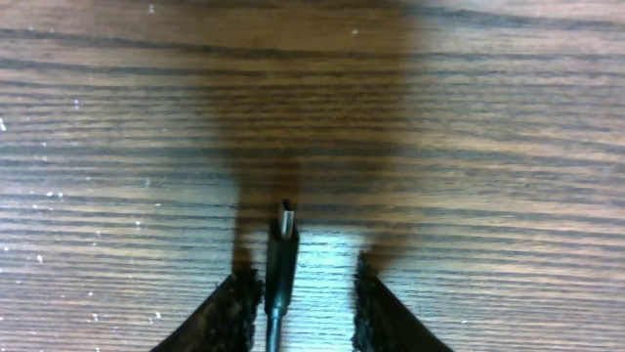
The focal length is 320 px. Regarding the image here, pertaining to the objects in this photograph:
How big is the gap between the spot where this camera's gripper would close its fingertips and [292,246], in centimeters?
2.1

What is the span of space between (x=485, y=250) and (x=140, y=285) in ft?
0.345

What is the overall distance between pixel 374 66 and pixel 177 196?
6.0cm

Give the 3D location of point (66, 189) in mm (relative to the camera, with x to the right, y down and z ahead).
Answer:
(-66, 4, 85)

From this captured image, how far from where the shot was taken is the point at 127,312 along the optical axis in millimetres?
106

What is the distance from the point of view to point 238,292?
0.255 ft

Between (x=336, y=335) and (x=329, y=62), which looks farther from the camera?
(x=336, y=335)

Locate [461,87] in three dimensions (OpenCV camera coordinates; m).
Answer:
(0.033, -0.019, 0.069)

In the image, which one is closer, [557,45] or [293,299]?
[557,45]

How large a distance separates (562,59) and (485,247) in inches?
1.99

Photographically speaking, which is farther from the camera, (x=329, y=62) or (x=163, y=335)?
(x=163, y=335)

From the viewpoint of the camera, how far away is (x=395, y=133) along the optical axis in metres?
0.075

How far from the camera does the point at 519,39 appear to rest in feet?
0.212

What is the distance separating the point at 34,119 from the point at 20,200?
0.027 m

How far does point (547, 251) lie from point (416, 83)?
6.3cm

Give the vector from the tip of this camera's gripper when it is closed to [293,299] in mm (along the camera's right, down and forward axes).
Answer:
(-5, 5, 6)

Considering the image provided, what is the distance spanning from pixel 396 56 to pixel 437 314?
0.081 m

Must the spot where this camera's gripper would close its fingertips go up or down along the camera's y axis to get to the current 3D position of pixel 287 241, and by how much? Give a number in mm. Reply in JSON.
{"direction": "up", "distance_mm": 18}

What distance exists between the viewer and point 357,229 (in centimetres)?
8.7

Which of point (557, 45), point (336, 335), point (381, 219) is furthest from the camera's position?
point (336, 335)

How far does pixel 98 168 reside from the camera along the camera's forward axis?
0.268 feet

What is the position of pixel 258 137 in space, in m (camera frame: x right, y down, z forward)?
(-0.012, -0.009, 0.076)

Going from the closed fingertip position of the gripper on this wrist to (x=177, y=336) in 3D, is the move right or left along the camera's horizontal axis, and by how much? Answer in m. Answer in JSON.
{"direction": "left", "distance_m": 0.024}

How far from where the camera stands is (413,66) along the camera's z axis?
6.8cm

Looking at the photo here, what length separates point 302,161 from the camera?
0.259 ft

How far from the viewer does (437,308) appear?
0.328ft

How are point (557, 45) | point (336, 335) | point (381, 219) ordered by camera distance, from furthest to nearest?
point (336, 335), point (381, 219), point (557, 45)
